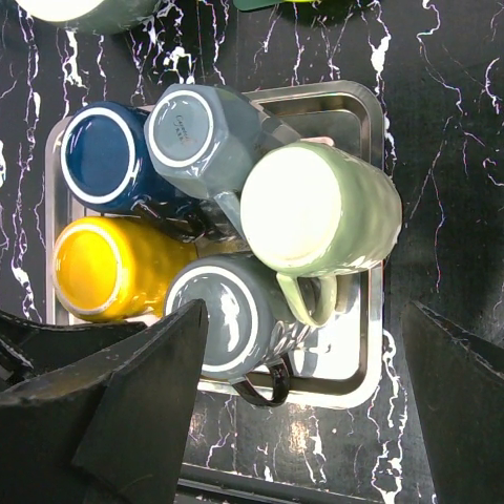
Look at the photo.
In this wrist-cam shot, is the metal tray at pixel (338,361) on the left or the right side of the fingers? Answer in a sentence.
The answer is right.
How far would my fingertips travel in a straight line to get to the yellow mug at pixel (113,267)? Answer in a sentence.
The fingertips are 20.5cm from the yellow mug at pixel (113,267).
Distance, please: fingertips to the dark blue mug at pixel (109,173). Tell me briefly.
About 22.4cm.
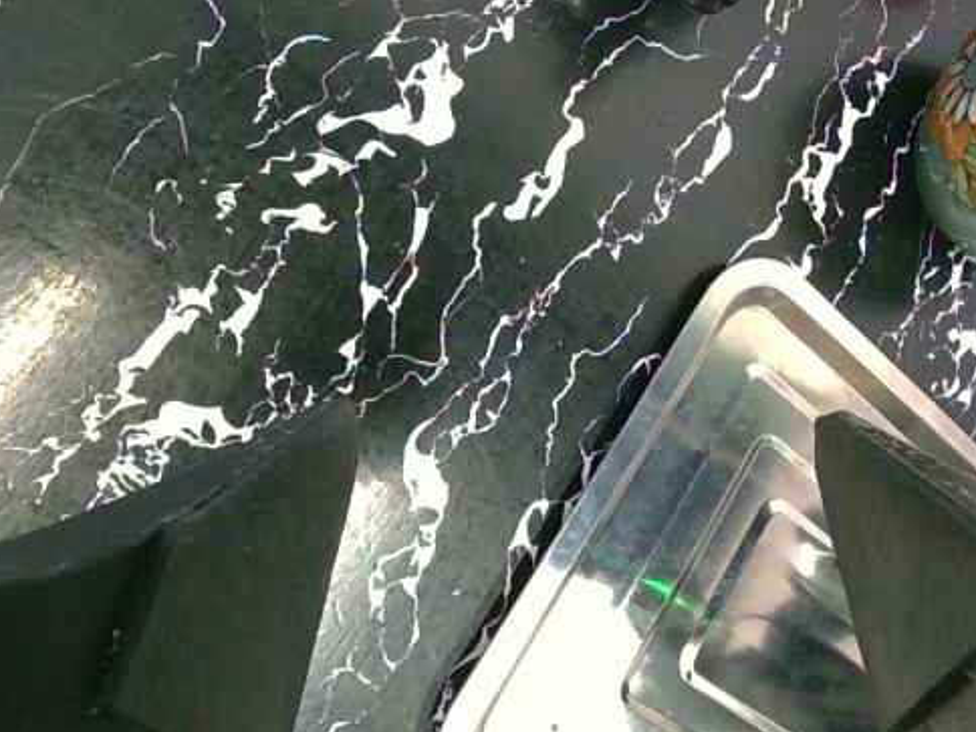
In this wrist-cam shot, is the metal tray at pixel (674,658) on the left or the right side of the fingers? Answer in a sentence.
The answer is right.
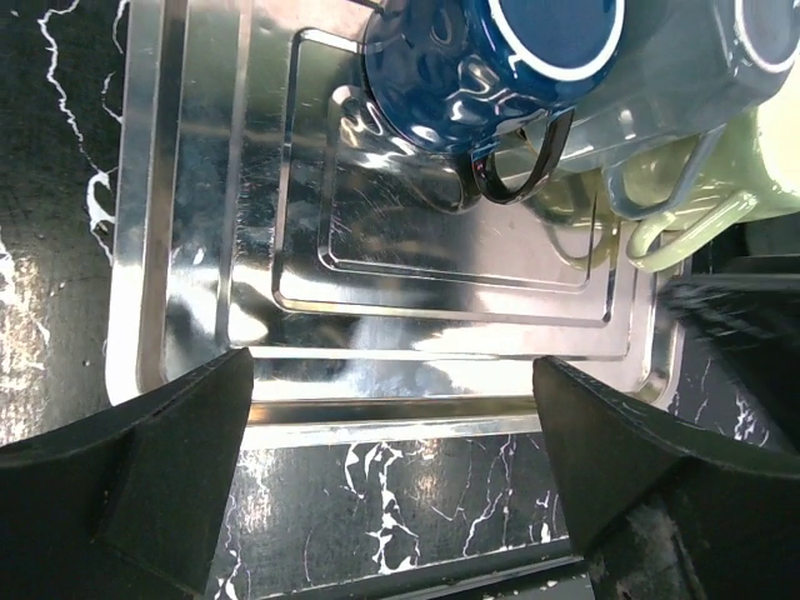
In this wrist-cam shot, is the dark blue mug on the left or the right side of the fingers? Answer in a sentence.
The answer is right.
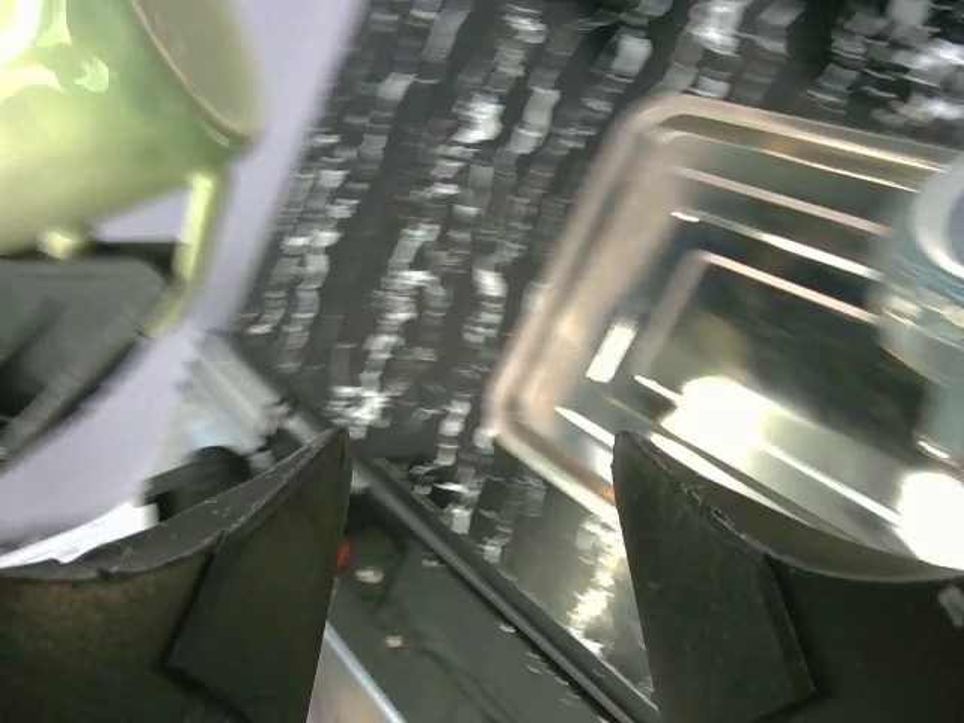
In this wrist-cam shot, is the light green mug on the left or the right side of the fingers? Answer in a sentence.
The answer is left.
